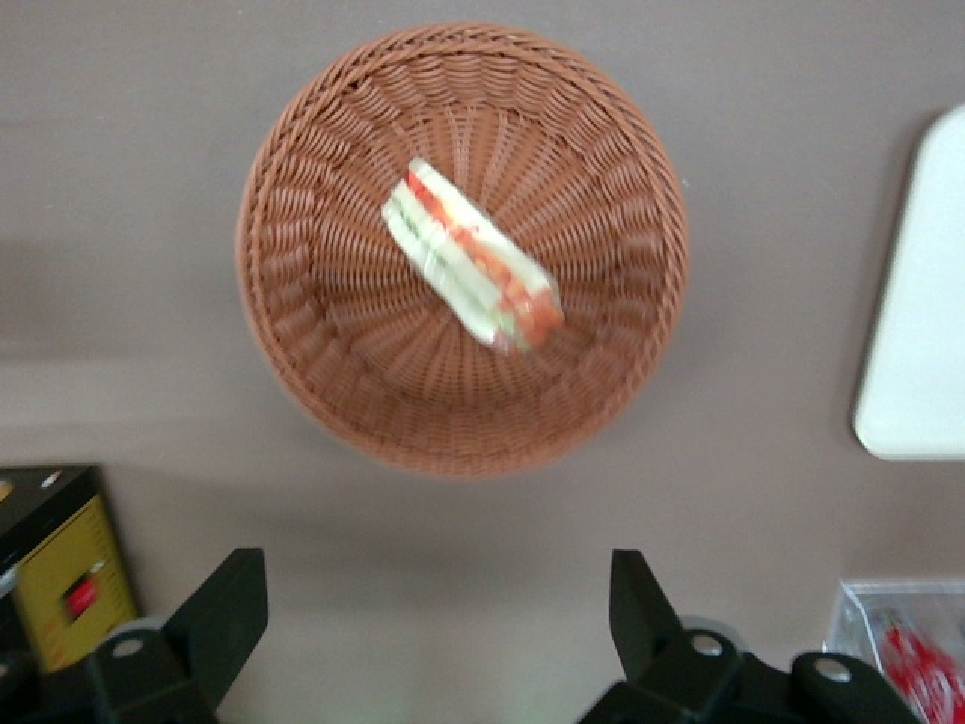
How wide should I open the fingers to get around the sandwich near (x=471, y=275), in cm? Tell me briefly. My estimate is 5.1 cm.
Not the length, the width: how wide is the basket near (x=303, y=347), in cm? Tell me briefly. Best guess: 28.8 cm.
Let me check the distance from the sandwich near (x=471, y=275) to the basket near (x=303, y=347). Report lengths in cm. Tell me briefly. roughly 15.4 cm
